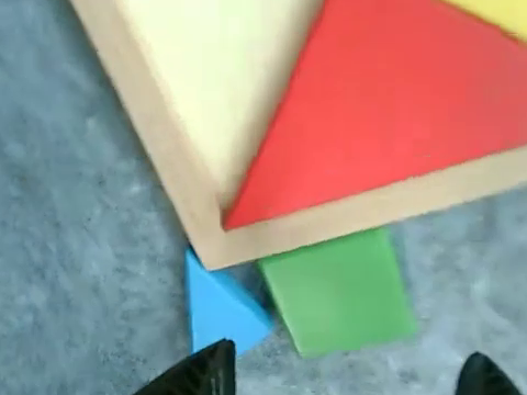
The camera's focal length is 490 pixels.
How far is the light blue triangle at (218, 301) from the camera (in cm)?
14.8
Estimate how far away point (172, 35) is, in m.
0.117
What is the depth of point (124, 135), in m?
0.132
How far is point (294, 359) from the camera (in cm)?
16.1
